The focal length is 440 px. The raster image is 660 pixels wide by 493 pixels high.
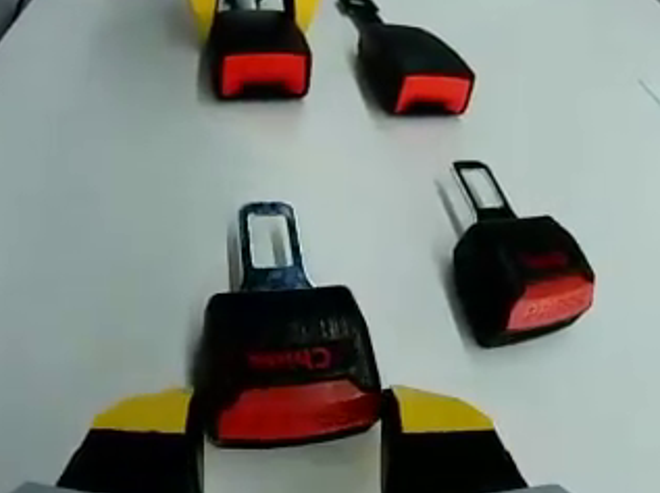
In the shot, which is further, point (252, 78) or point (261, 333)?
point (252, 78)

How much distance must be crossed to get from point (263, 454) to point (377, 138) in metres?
0.169

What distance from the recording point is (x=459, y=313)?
0.177 m

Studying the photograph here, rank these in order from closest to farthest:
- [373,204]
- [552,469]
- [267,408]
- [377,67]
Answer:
[267,408]
[552,469]
[373,204]
[377,67]

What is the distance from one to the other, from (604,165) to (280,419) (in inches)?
11.04

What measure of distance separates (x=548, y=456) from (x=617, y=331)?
80mm

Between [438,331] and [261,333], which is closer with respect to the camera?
[261,333]

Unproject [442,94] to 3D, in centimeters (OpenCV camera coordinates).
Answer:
(6.4, -8.2, 22.9)

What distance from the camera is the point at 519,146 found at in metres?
0.256

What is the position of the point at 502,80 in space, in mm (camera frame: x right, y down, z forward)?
(137, -125, 307)

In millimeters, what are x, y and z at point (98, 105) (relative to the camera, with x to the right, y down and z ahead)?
(-128, -78, 213)

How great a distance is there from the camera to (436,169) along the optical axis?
22.7 cm

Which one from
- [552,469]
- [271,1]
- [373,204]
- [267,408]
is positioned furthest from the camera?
[271,1]

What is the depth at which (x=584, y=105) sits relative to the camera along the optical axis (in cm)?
31.7

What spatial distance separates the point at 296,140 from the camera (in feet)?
0.725

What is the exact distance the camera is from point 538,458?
0.144 meters

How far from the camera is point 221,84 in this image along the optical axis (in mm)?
214

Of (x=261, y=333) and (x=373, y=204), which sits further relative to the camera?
(x=373, y=204)

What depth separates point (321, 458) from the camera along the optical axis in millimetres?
134

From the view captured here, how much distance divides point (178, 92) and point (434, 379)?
198mm

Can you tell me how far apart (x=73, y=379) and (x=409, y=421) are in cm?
11.1

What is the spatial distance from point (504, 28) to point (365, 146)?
10.87 inches

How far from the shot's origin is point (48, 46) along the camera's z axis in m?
0.242
